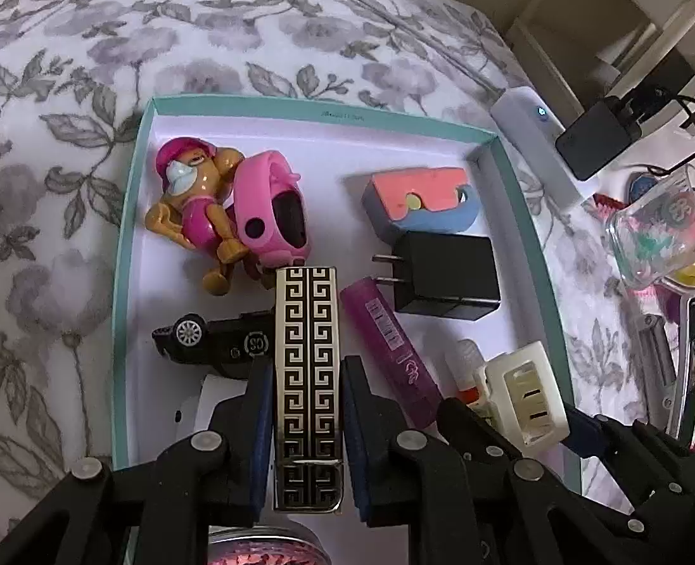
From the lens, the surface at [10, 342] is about 137 mm away.
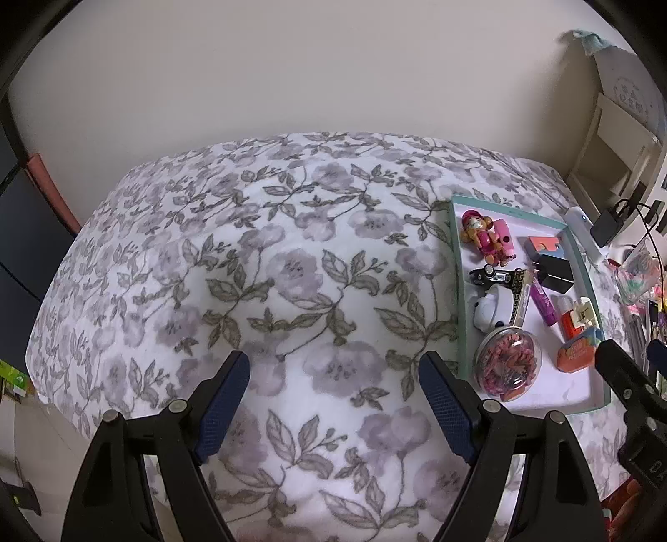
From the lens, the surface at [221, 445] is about 201 mm away.
